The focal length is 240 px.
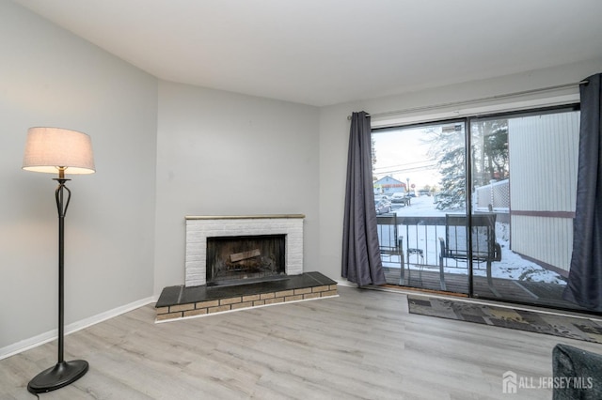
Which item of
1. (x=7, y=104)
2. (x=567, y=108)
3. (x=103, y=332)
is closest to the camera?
(x=7, y=104)

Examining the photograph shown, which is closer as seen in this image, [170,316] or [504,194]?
[170,316]

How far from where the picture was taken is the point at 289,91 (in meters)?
3.14

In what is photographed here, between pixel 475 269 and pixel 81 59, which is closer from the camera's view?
pixel 81 59

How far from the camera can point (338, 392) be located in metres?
1.43

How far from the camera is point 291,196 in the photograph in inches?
136

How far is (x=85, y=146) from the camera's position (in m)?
1.59

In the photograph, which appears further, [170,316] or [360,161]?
[360,161]

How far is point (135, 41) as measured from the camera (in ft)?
7.19

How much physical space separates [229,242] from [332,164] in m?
1.79

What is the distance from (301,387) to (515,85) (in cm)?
354

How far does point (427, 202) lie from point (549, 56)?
181 cm

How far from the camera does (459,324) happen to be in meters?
2.28

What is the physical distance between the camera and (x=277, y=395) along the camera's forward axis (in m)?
1.41

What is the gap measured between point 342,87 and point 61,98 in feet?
9.08

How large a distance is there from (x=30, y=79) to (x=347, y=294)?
11.8 feet

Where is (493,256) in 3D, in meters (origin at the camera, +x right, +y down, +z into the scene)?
(2.22, 0.66, 2.82)

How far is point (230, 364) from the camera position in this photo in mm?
1682

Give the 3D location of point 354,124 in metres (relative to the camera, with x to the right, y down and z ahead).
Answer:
(0.72, -1.02, 3.29)

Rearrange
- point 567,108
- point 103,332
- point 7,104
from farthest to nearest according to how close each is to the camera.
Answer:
point 567,108 > point 103,332 > point 7,104

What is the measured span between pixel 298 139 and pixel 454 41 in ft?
6.59

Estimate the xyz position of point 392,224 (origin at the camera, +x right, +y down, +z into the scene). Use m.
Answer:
(1.25, 0.34, 3.32)

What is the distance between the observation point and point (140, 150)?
8.74 ft
